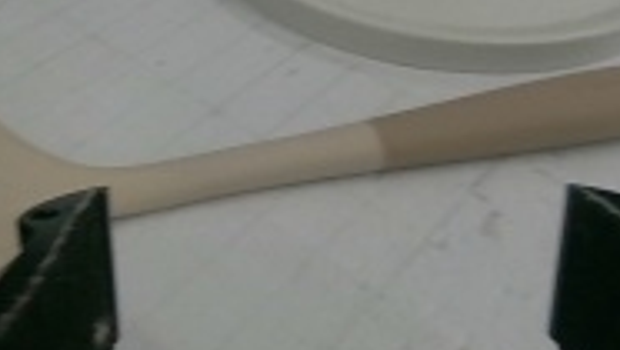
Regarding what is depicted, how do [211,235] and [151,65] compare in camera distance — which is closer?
[211,235]

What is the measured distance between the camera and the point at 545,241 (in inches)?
7.92

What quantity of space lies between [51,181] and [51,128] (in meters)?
0.026

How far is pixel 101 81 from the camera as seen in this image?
0.765ft

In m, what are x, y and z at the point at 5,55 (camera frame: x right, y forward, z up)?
(-0.103, 0.238, 0.040)

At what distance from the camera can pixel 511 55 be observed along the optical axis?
246 mm

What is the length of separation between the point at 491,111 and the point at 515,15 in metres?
0.056

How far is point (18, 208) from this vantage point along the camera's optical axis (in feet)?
0.613

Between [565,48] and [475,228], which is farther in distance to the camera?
[565,48]

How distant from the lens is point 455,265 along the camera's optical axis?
7.60 inches

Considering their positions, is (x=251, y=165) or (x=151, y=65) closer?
(x=251, y=165)

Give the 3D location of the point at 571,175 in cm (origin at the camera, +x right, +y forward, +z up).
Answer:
(7.7, 22.0, 0.0)

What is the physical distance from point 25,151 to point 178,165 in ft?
0.145

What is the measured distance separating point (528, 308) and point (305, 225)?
0.200 feet

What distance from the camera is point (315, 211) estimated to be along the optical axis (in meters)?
0.202

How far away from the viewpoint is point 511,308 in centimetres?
18.4

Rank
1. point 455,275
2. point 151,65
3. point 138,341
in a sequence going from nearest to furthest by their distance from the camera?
point 138,341 < point 455,275 < point 151,65

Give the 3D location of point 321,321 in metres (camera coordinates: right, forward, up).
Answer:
(0.003, 0.177, -0.036)

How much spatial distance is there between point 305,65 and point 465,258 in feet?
0.295

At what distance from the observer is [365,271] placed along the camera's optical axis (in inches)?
7.42

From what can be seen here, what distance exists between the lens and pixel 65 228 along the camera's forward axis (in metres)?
0.084

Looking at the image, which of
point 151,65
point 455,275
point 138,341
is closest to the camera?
point 138,341

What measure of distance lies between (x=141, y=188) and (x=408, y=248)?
0.245 ft
